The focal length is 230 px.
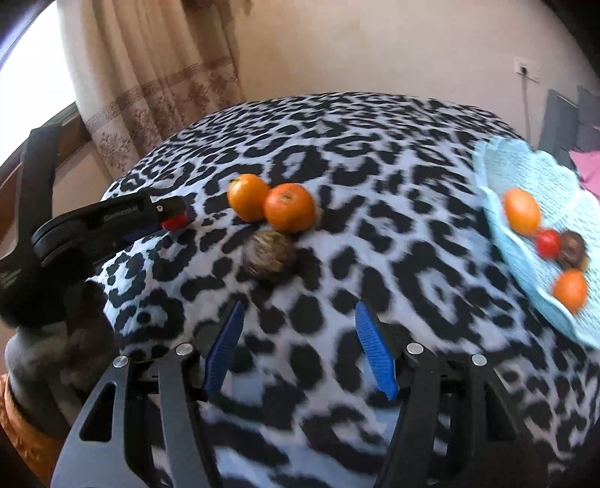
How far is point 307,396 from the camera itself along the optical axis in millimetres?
107

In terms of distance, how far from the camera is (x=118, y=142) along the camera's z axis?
1.555ft

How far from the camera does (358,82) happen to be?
86.0 cm

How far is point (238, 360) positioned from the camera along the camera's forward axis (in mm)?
127

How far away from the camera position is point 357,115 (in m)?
0.315

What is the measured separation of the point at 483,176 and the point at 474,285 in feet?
0.251

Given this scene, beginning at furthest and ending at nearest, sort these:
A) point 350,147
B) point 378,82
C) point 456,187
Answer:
1. point 378,82
2. point 350,147
3. point 456,187

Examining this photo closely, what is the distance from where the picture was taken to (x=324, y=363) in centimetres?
11.8

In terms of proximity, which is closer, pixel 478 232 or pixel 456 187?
pixel 478 232

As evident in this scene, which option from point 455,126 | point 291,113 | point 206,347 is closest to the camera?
point 206,347

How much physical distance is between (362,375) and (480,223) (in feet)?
0.523

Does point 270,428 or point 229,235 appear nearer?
point 270,428

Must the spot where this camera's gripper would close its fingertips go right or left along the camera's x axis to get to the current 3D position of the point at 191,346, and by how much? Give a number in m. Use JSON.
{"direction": "left", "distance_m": 0.041}

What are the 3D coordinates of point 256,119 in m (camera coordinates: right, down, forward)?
(-0.073, -0.227, 0.364)

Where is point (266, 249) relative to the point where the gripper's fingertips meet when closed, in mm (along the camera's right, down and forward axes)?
(-22, -34, 22)

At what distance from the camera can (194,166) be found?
28.7 cm

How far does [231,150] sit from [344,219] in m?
0.201

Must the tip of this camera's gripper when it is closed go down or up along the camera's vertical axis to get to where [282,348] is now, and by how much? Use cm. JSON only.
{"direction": "down", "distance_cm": 2.5}

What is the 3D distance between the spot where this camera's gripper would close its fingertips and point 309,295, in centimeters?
2.1

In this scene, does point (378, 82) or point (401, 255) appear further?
point (378, 82)

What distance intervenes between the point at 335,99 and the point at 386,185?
0.282 meters

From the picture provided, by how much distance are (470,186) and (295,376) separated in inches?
9.05

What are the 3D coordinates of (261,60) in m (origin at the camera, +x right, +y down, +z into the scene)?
(-0.185, -0.948, 0.884)

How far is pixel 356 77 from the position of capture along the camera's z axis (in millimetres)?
844

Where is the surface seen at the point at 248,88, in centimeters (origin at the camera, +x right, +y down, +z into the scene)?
(-27.0, -86.1, 102.9)

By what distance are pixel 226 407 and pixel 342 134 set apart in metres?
0.305

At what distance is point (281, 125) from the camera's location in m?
0.320
